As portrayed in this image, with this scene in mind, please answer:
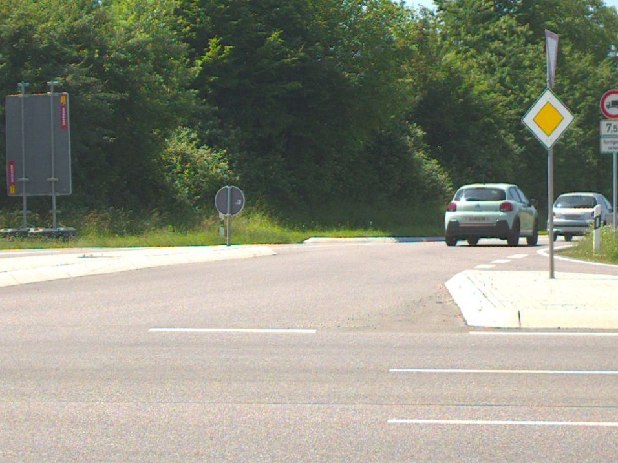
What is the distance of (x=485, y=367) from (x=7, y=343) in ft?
15.2

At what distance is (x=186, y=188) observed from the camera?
247ft

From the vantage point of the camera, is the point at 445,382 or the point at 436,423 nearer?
the point at 436,423

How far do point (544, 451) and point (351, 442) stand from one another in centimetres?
118

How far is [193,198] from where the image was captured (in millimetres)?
75191

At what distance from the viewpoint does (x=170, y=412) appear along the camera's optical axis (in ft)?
48.5

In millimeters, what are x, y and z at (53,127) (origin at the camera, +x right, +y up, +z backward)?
(-6922, 2807, -60099)

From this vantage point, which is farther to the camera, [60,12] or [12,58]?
[60,12]

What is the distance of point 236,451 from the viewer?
509 inches

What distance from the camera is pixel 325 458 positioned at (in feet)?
41.7

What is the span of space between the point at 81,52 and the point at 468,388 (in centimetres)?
5523

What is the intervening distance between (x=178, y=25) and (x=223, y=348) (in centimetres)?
5520

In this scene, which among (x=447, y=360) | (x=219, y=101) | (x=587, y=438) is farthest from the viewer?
(x=219, y=101)

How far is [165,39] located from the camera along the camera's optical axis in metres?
72.2

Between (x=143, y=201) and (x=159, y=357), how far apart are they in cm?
5480

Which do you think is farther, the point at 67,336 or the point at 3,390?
the point at 67,336

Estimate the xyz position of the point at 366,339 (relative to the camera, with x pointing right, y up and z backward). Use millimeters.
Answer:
(539, -998, -20590)

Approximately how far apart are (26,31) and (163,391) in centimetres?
5150

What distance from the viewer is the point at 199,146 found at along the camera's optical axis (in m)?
77.8

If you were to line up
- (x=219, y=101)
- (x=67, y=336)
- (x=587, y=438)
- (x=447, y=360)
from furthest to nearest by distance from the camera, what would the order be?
1. (x=219, y=101)
2. (x=67, y=336)
3. (x=447, y=360)
4. (x=587, y=438)

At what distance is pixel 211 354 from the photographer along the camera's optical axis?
18.9 m

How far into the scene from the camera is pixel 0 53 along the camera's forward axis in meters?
63.6

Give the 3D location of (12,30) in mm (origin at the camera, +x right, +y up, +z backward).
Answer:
(-8718, 5873, -65135)
